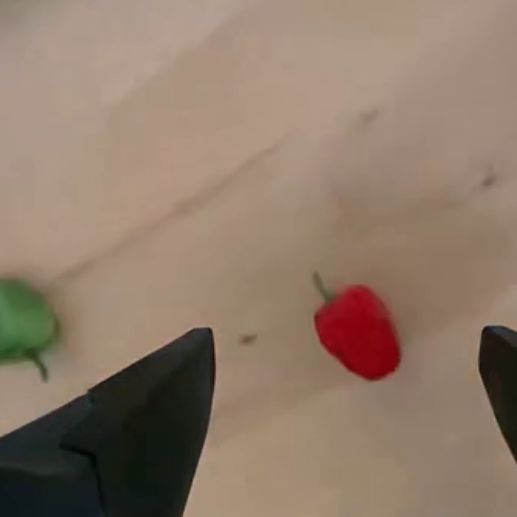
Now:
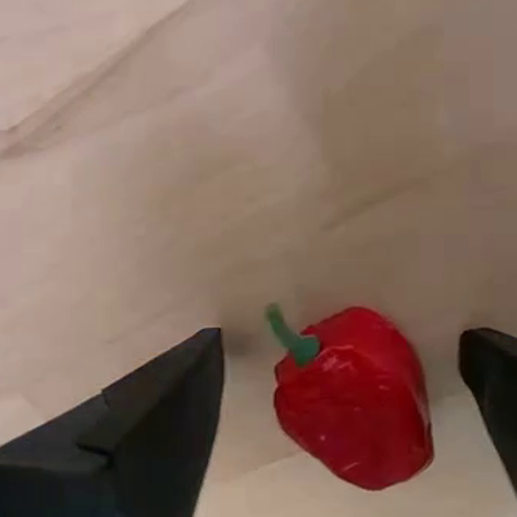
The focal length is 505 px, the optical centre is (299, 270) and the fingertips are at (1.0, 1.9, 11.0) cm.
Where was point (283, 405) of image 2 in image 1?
[319, 323]
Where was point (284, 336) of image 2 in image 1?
[323, 292]
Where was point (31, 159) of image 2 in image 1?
[188, 216]
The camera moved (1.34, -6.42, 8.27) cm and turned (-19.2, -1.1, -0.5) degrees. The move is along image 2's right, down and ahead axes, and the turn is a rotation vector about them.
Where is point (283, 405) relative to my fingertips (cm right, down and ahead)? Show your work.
Same point in image 1: (319, 323)
Lens distortion: small
With the camera's turn undone = (319, 323) rotated by (19.2, 1.1, 0.5) degrees = (330, 152)
Disparity in y = 152 - 405 = -253 px
Pixels from centre = 152 - 270 = -118 px
Depth = (focal length * move down - pixels from centre * move ahead) / disparity = (505 * (-6.42) - (-118) * 8.27) / (-253) = (-3242.1 - (-975.86)) / (-253) = -2266.24 / (-253) = 9.0 cm
Right of the camera = (x - centre x) * depth / focal length = (283 - 299) * 9.0 / 505 = -0.3 cm
Down from the camera = (y - centre y) * depth / focal length = (405 - 270) * 9.0 / 505 = 2.4 cm
Offset = (right, down, depth) - fingertips = (-0.3, 2.4, 9.0) - (1.0, 1.9, 11.0) = (-1.3, 0.5, -2.0) cm
Between the fingers? yes
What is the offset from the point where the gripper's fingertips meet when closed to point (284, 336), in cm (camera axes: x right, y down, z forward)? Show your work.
Same point in image 1: (323, 292)
Lens distortion: small
With the camera's turn undone = (323, 292) rotated by (19.2, 1.1, 0.5) degrees = (335, 119)
Disparity in y = 119 - 336 = -217 px
Pixels from centre = 119 - 270 = -151 px
Depth = (focal length * move down - pixels from centre * move ahead) / disparity = (505 * (-6.42) - (-151) * 8.27) / (-217) = (-3242.1 - (-1248.77)) / (-217) = -1993.33 / (-217) = 9.2 cm
Right of the camera = (x - centre x) * depth / focal length = (284 - 299) * 9.2 / 505 = -0.3 cm
Down from the camera = (y - centre y) * depth / focal length = (336 - 270) * 9.2 / 505 = 1.2 cm
Offset = (right, down, depth) - fingertips = (-0.3, 1.2, 9.2) - (1.0, 1.9, 11.0) = (-1.3, -0.7, -1.8) cm
Between the fingers? maybe
